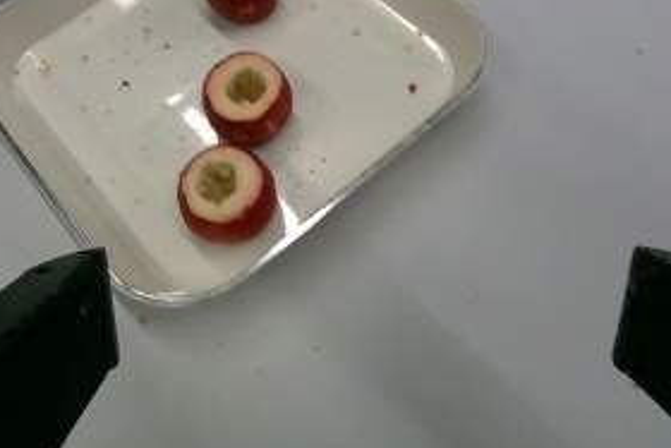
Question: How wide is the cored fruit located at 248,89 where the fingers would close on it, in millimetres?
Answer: Roughly 29 mm

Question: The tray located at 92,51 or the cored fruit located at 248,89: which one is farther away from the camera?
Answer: The tray

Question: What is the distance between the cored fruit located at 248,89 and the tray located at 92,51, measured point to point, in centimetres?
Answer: Roughly 7.4 cm

